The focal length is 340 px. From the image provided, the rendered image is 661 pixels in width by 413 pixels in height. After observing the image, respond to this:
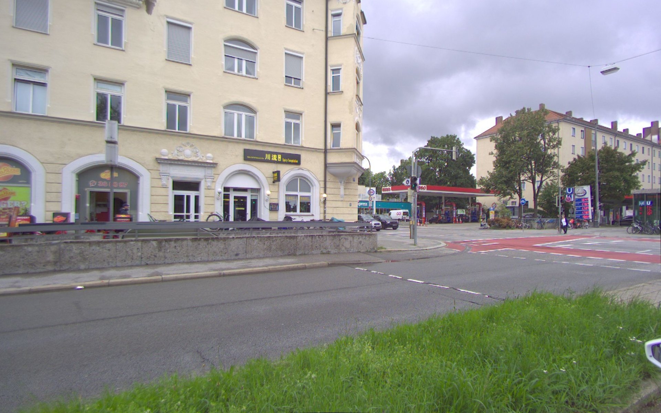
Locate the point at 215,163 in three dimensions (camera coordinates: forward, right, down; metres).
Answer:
(18.36, -6.38, -2.36)

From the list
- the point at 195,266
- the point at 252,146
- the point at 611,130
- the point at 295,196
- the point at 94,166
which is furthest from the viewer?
the point at 611,130

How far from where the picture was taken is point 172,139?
56.7ft

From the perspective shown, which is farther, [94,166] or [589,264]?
[94,166]

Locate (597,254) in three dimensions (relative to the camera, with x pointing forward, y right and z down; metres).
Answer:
(12.40, 9.68, 1.61)

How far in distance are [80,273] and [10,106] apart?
11.4 metres

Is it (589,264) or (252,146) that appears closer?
(589,264)

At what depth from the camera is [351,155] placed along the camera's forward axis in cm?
2147

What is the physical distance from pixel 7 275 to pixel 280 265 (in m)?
6.16

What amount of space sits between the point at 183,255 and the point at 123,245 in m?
1.51

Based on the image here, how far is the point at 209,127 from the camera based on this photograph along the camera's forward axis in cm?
1824

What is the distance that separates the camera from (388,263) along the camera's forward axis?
1040 cm

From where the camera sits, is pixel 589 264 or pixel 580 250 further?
pixel 580 250

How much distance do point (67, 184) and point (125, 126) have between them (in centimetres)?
353

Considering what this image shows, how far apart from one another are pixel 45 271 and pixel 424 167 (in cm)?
7650

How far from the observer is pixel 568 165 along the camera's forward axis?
46.8 m

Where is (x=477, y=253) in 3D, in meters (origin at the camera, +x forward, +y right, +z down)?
(13.34, 5.69, 1.67)

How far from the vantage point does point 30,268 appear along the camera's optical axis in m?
8.16

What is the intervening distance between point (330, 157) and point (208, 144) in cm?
739

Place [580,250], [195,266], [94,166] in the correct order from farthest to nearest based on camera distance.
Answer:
[94,166], [580,250], [195,266]

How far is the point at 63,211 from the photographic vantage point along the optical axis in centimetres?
1424

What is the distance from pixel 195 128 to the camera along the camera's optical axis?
1786cm

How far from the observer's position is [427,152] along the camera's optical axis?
75.9 meters
